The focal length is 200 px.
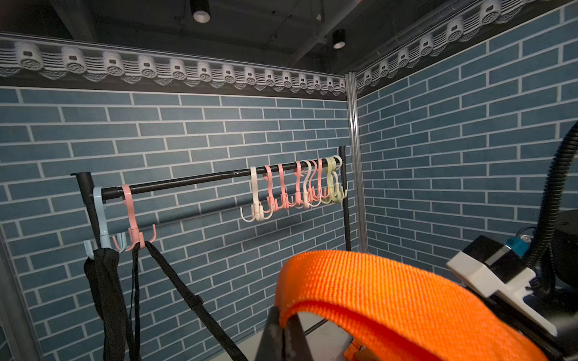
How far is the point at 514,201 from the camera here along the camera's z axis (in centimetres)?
59.2

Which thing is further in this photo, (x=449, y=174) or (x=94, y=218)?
(x=449, y=174)

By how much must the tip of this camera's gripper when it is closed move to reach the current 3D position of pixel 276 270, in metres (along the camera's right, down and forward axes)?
(-0.024, 0.252, 0.753)

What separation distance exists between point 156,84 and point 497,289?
2.637ft

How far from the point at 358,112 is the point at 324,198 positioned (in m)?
0.59

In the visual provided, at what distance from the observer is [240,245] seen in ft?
2.49

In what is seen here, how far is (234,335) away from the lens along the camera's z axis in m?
0.76

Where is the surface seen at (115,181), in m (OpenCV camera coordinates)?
(-0.468, -0.031, 0.566)

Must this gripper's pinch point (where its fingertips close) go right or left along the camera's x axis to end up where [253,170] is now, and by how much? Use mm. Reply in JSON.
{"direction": "left", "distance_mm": 69}

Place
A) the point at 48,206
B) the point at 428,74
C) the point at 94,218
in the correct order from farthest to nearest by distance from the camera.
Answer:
the point at 428,74 → the point at 48,206 → the point at 94,218

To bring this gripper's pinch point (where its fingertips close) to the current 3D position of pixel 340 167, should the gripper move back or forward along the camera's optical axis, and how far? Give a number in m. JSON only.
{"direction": "forward", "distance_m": 0.546}

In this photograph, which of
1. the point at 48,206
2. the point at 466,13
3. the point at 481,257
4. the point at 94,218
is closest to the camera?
the point at 481,257

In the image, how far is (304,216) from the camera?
2.993ft

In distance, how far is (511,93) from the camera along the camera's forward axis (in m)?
0.56

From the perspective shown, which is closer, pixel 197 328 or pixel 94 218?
pixel 94 218

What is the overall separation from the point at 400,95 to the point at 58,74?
1.07 metres

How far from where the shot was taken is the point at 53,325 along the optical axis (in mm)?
491

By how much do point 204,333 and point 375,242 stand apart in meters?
0.83

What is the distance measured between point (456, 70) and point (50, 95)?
1.15m

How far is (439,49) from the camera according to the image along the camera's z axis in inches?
26.22

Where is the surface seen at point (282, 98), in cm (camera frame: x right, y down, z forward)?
(0.1, -35.8, 81.7)

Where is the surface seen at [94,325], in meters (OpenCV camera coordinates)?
(-0.499, 0.327, 0.534)

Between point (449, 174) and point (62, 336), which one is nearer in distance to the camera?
point (62, 336)

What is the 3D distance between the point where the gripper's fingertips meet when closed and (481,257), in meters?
0.22

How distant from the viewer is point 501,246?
0.19 metres

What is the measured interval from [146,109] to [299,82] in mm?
566

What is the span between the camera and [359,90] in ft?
3.12
